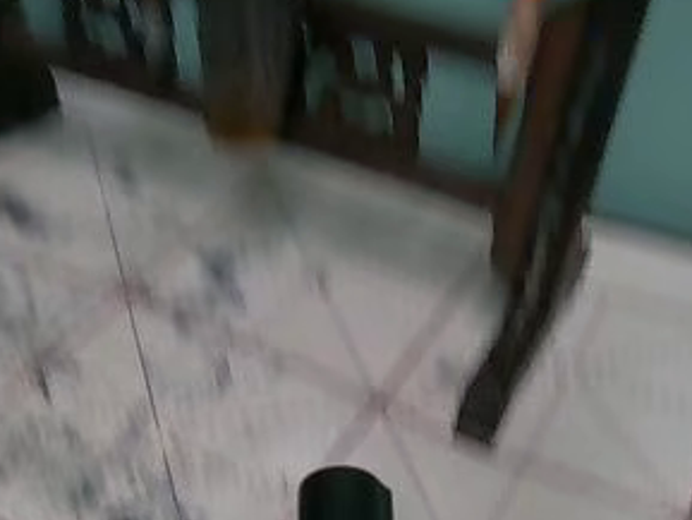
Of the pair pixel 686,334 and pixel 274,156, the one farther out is pixel 274,156.
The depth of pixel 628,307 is twenty-eight centimetres.
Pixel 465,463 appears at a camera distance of twenty-three centimetres.
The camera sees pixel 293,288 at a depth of twenty-eight centimetres.
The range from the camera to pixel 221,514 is twenty-two centimetres.
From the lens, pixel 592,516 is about twenty-two centimetres away.
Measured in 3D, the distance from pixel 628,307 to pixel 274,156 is thirteen centimetres.
